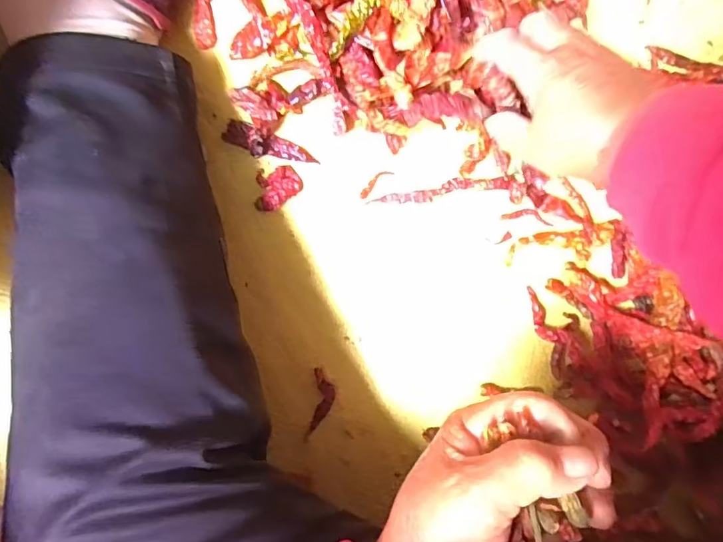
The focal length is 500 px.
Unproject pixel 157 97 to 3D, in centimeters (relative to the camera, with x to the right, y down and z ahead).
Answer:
(-11.7, -10.0, 28.9)

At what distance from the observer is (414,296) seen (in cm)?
36.0

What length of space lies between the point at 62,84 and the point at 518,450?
28.4cm

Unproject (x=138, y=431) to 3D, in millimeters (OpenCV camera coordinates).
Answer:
(-97, 70, 218)

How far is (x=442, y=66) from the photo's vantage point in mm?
313

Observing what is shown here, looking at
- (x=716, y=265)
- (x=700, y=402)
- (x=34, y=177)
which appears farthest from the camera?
(x=700, y=402)

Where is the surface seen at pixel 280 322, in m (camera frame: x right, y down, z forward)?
(-0.057, 0.036, 0.350)

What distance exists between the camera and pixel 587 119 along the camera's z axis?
26.0cm

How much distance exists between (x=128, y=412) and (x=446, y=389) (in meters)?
0.214

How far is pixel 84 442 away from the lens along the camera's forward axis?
0.707 ft

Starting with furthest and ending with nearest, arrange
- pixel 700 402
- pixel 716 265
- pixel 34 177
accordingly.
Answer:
pixel 700 402, pixel 34 177, pixel 716 265

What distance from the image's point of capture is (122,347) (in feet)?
0.756

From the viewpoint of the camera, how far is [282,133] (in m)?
0.348

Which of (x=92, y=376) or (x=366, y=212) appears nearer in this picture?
(x=92, y=376)

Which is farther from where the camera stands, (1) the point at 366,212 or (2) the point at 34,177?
(1) the point at 366,212

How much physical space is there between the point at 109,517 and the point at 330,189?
0.753ft

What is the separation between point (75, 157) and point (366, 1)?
19.1 cm

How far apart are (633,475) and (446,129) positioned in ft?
0.921

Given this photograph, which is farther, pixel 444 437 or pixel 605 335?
pixel 605 335

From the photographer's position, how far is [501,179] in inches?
13.81

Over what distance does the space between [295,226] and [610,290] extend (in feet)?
0.746

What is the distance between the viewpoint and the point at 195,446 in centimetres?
22.6

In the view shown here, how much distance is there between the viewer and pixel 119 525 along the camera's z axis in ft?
0.673
